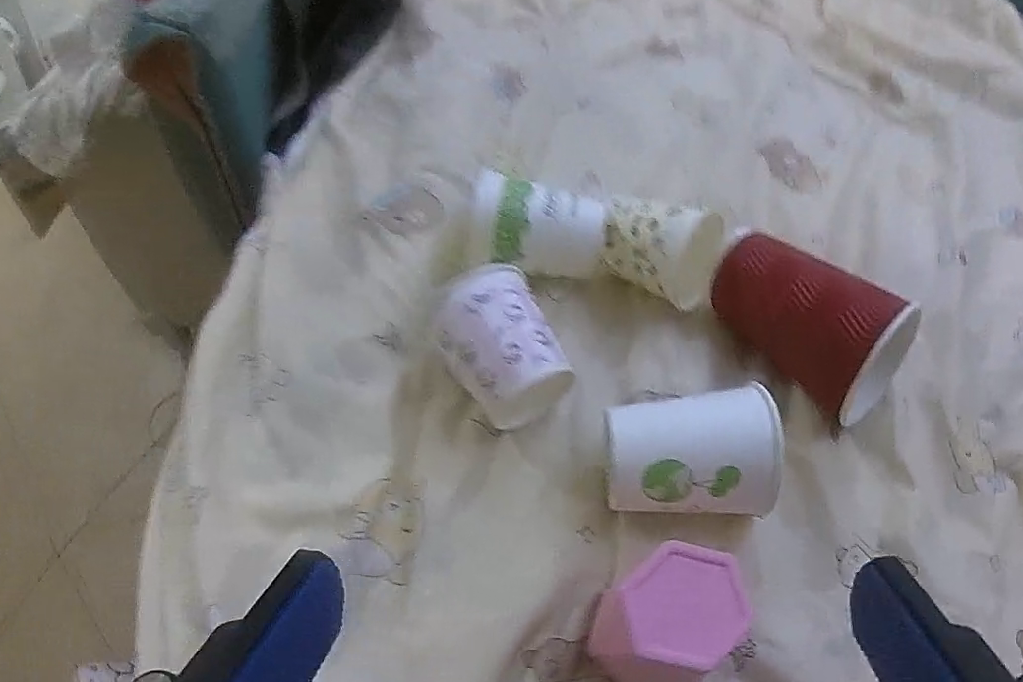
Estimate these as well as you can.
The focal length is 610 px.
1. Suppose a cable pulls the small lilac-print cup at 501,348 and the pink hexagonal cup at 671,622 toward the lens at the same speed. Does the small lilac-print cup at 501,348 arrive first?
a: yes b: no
b: no
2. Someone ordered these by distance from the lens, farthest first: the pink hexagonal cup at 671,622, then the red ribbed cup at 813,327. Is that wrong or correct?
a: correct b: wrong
b: wrong
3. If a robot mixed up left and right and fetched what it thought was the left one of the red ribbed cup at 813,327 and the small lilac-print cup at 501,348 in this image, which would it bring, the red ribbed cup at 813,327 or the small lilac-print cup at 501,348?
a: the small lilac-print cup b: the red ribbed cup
b: the red ribbed cup
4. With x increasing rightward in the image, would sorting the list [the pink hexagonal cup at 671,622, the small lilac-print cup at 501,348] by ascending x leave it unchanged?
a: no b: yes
a: no
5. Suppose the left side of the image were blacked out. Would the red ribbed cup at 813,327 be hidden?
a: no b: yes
a: no
